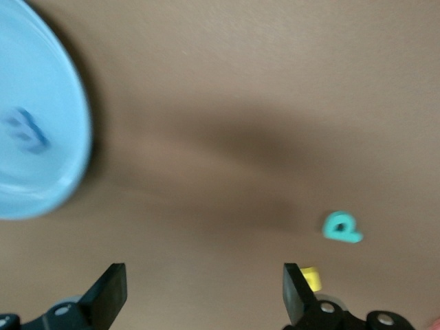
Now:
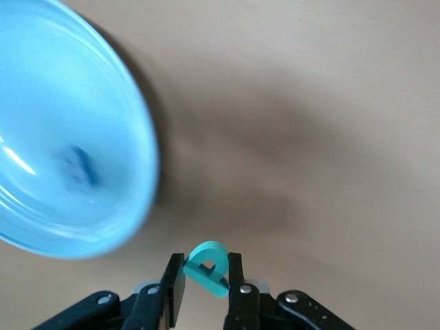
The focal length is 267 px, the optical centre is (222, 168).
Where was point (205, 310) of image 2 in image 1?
[174, 247]
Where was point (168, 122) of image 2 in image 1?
[91, 62]
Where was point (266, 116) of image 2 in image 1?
[170, 35]
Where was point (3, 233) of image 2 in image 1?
out of view
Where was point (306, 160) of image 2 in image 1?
[215, 67]
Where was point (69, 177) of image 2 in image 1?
[20, 137]
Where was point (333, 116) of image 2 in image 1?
[225, 19]
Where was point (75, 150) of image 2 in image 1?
[21, 111]
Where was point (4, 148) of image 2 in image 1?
out of view
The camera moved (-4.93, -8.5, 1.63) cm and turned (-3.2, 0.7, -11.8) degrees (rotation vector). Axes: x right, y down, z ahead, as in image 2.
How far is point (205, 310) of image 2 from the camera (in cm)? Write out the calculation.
Same point in image 1: (174, 247)
Lens distortion: small
Without the rotation = (174, 247) rotated by (3.2, -0.7, 11.8) degrees = (158, 220)
Parallax in y = 220 - 310 = -90 px
Pixels from centre = 220 - 168 = 52 px
Depth = (focal length × move down - pixels from centre × move ahead) / parallax = (267 × (-8.5) - 52 × 1.63) / (-90) = (-2269.5 - 84.76) / (-90) = -2354.26 / (-90) = 26.2 cm
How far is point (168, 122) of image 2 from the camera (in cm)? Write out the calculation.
Same point in image 1: (91, 62)
Lens distortion: small
Without the rotation = (91, 62) rotated by (3.2, -0.7, 11.8) degrees = (110, 18)
Parallax in y = 18 - 122 = -104 px
Pixels from centre = 18 - 168 = -150 px
Depth = (focal length × move down - pixels from centre × move ahead) / parallax = (267 × (-8.5) - (-150) × 1.63) / (-104) = (-2269.5 - (-244.5)) / (-104) = -2025 / (-104) = 19.5 cm
